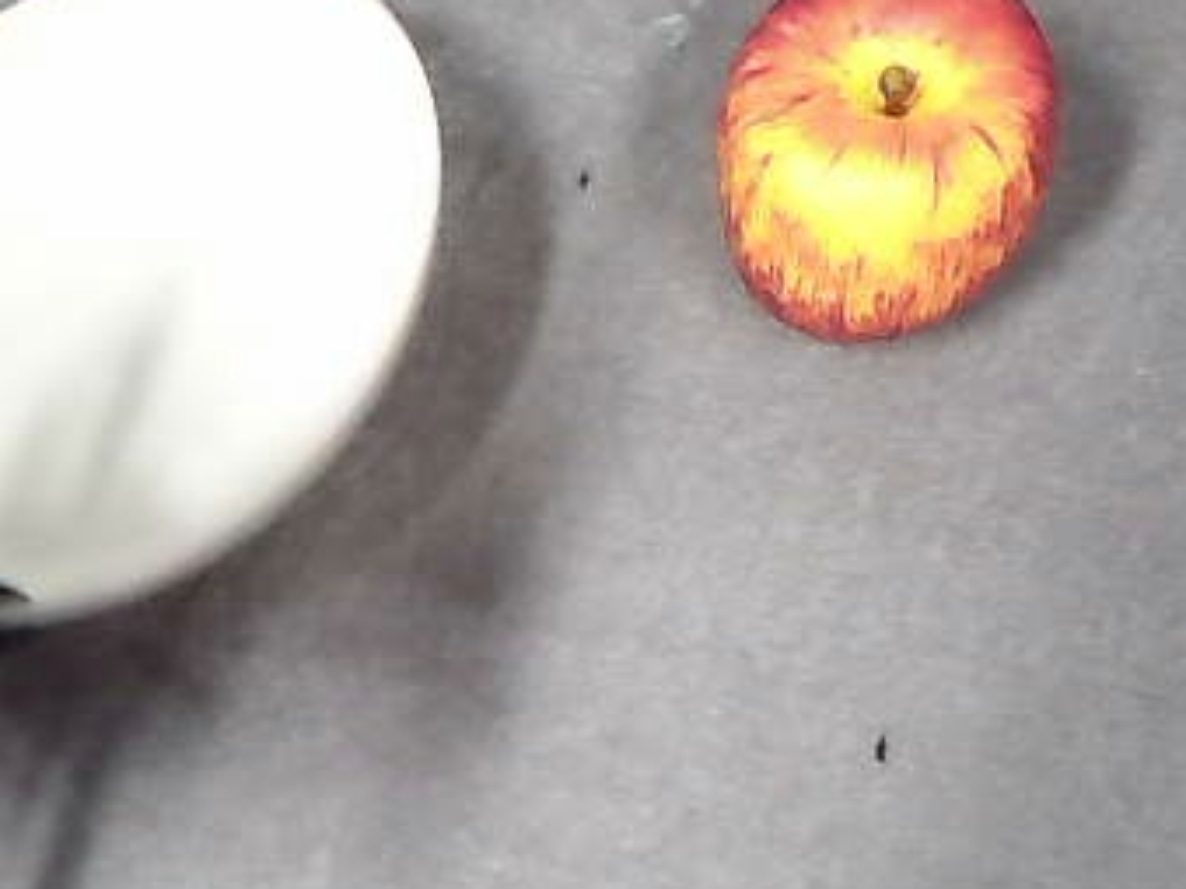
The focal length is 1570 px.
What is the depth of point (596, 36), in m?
0.411
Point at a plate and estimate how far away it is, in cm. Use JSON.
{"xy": [141, 246], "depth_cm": 43.0}
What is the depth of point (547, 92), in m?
0.410
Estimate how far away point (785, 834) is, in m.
0.336
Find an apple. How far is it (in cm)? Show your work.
Position in the image: (890, 141)
Edge pixels: (718, 147), (1054, 147)
Size in the image = 1054 - 718 = 336 px
Physical size: about 6.5 cm
Distance from the camera = focal length * physical size / size in the image = 1570 * 6.5 / 336 = 30.4 cm
